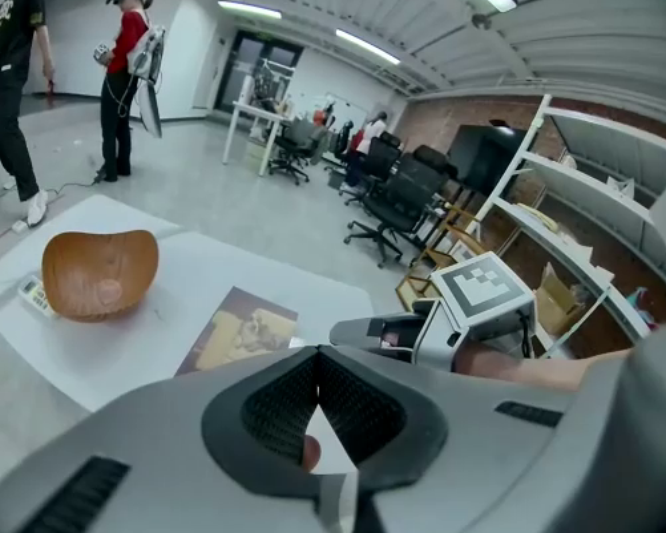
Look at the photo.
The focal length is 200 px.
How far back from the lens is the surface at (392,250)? 2.26 m
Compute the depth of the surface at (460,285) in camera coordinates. 0.16 m
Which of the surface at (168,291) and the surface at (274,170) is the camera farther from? The surface at (274,170)
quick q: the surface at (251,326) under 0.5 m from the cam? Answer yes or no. Yes
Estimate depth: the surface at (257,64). 3.38 m
